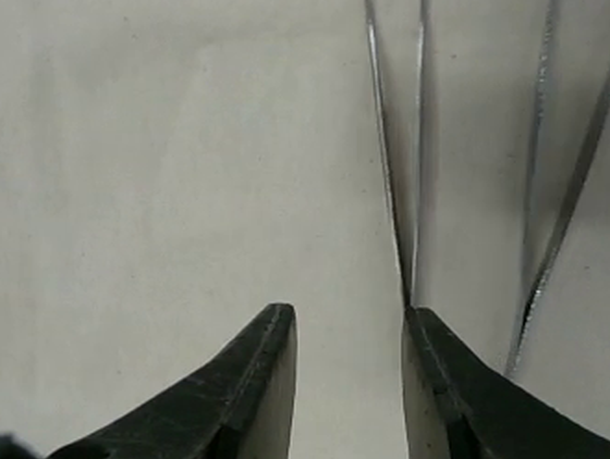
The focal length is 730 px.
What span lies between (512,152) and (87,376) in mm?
159

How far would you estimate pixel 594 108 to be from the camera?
178 mm

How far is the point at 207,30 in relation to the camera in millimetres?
194

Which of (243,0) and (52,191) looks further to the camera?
(52,191)

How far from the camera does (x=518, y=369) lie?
0.698 ft

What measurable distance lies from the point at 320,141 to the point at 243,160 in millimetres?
23

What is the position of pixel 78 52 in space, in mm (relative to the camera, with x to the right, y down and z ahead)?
(-63, -49, 205)

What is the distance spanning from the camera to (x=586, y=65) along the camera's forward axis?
0.17 metres

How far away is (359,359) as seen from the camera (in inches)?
8.83

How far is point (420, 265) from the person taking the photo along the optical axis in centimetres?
20.7

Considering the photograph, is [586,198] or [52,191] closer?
[586,198]

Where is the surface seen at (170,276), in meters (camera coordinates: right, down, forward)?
(-0.041, 0.014, 0.227)

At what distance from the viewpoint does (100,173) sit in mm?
218

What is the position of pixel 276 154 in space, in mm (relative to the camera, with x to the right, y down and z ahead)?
(-8, -21, 203)

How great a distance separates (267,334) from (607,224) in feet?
0.36

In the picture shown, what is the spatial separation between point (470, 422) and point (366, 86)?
0.12 metres

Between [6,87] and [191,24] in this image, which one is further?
[6,87]

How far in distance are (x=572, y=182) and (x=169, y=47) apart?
11.3 centimetres

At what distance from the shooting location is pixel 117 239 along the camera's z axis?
0.743 feet

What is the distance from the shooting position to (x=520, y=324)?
20.7 centimetres

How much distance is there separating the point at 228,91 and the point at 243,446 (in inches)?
5.04

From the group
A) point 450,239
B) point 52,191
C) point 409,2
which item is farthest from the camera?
point 52,191

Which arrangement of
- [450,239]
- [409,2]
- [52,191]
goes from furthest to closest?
[52,191] > [450,239] > [409,2]
